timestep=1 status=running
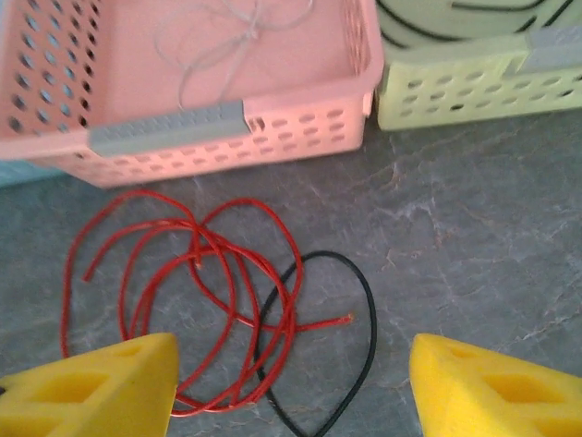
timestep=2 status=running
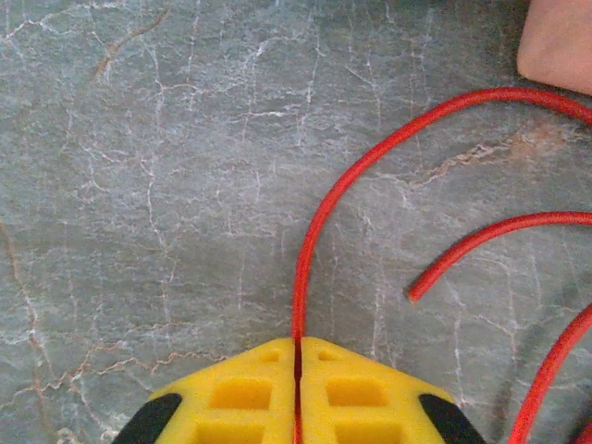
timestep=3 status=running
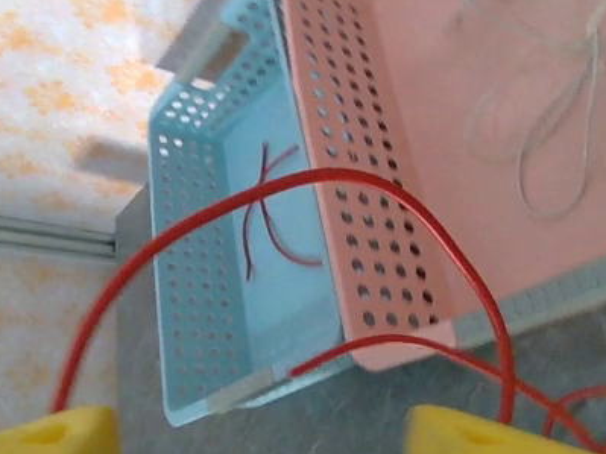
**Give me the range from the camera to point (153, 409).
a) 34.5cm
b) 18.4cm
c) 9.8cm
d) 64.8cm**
d) 64.8cm

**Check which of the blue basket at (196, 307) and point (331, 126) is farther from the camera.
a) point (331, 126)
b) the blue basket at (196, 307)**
b) the blue basket at (196, 307)

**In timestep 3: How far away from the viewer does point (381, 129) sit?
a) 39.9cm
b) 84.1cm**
a) 39.9cm

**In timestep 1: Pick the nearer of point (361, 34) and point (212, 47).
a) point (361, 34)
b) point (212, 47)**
a) point (361, 34)

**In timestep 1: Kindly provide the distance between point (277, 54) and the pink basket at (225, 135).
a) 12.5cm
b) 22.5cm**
a) 12.5cm

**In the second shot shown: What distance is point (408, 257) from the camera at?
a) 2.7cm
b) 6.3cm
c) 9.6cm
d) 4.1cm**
c) 9.6cm

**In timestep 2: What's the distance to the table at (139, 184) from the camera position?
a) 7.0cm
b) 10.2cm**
b) 10.2cm

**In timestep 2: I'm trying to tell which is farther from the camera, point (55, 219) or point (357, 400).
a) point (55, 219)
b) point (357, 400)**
a) point (55, 219)

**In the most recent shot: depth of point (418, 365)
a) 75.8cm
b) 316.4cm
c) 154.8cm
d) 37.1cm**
d) 37.1cm

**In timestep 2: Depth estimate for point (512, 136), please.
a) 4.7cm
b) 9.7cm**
b) 9.7cm

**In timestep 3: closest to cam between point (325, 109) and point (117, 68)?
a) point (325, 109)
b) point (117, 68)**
a) point (325, 109)

